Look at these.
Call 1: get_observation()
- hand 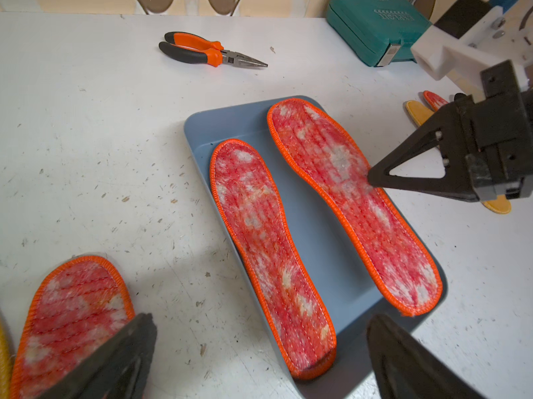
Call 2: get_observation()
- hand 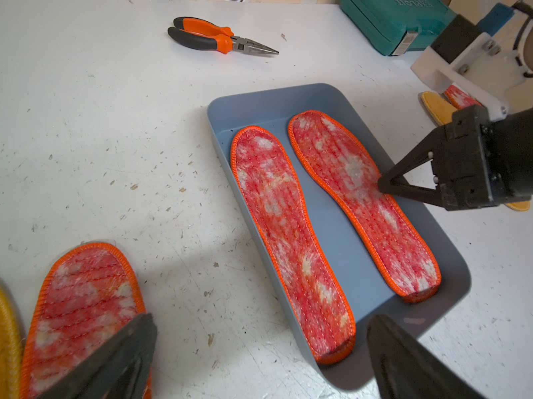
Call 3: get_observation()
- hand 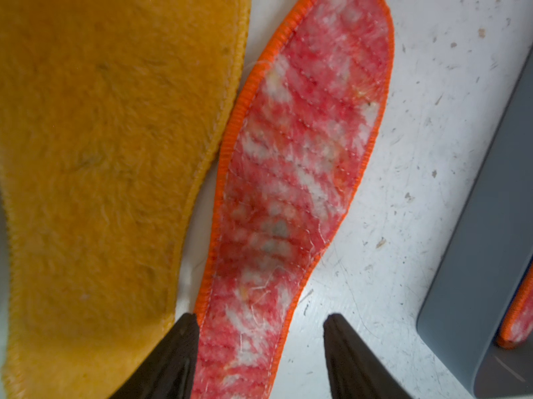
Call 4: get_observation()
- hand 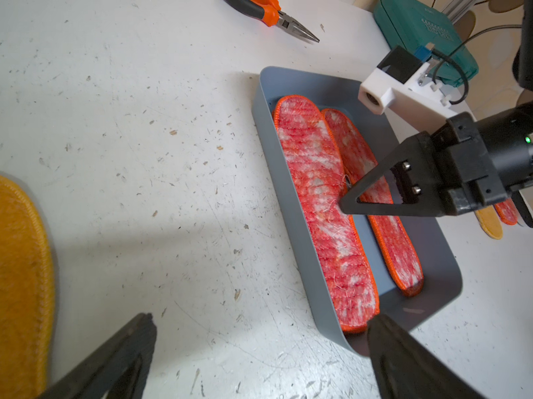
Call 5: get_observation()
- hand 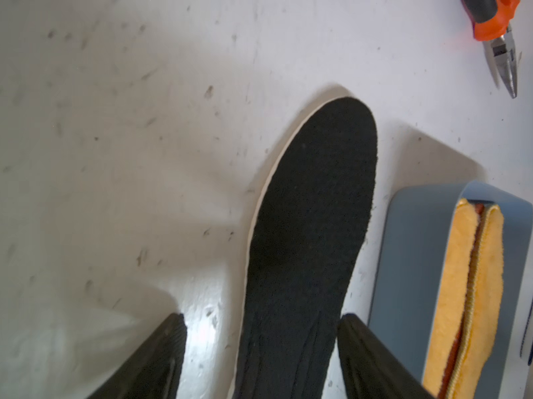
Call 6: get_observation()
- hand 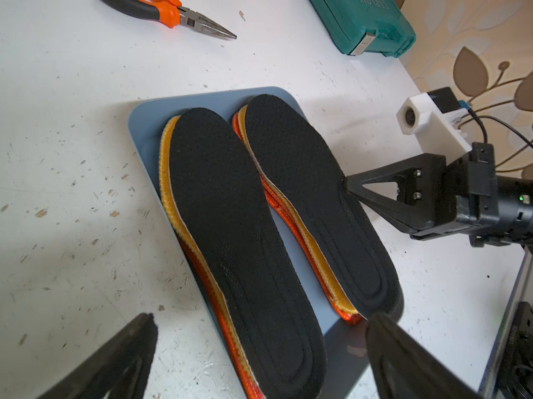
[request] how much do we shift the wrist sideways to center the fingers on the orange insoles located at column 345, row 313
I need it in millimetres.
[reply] Right by 84 millimeters
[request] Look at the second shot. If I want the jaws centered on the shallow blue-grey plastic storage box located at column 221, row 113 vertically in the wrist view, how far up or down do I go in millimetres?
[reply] Up by 54 millimeters
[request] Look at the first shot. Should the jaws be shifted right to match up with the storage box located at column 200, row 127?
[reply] No
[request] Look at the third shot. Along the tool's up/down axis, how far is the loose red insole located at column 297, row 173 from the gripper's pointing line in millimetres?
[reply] Up by 50 millimeters
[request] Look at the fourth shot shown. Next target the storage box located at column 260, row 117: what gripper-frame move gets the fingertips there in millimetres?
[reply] Left by 2 millimeters, up by 53 millimeters, forward by 187 millimeters
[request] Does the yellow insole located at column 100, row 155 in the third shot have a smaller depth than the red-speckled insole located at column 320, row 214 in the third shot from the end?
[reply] Yes
